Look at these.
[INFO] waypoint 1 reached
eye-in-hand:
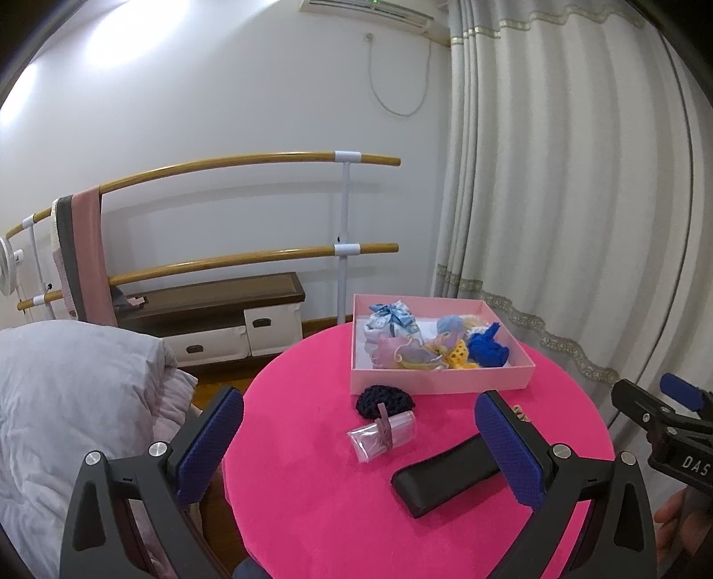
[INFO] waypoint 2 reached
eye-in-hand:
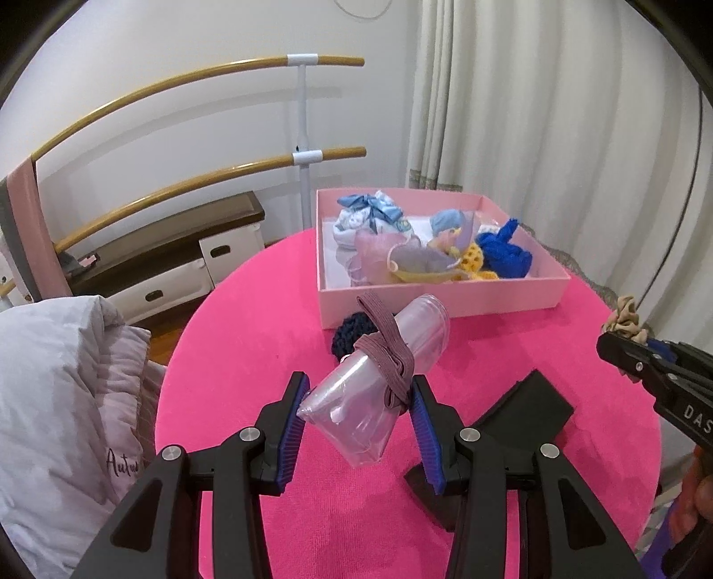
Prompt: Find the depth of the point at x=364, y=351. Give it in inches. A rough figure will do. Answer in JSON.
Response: {"result_in": 5}

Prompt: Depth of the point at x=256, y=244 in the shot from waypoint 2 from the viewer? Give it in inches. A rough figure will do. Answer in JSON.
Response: {"result_in": 49}

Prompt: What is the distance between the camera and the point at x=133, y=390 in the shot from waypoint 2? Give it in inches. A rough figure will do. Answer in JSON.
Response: {"result_in": 17}

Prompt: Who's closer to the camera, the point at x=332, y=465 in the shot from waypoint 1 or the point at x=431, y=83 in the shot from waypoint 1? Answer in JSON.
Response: {"result": "point at x=332, y=465 in the shot from waypoint 1"}

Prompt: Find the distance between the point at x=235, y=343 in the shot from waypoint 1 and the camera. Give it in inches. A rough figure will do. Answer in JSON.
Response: {"result_in": 55}

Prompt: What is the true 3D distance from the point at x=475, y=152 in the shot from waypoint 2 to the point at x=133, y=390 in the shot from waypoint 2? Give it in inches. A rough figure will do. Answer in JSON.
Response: {"result_in": 60}

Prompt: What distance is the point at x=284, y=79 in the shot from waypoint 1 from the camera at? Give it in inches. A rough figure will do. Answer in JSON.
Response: {"result_in": 44}

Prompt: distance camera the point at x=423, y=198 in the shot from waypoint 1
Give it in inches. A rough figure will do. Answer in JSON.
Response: {"result_in": 69}

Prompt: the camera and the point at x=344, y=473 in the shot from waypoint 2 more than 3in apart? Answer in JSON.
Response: {"result": true}

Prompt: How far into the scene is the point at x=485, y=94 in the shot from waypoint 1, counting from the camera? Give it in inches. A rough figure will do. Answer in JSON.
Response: {"result_in": 45}

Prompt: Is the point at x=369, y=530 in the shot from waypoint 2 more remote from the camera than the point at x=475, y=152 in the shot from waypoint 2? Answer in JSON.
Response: {"result": false}

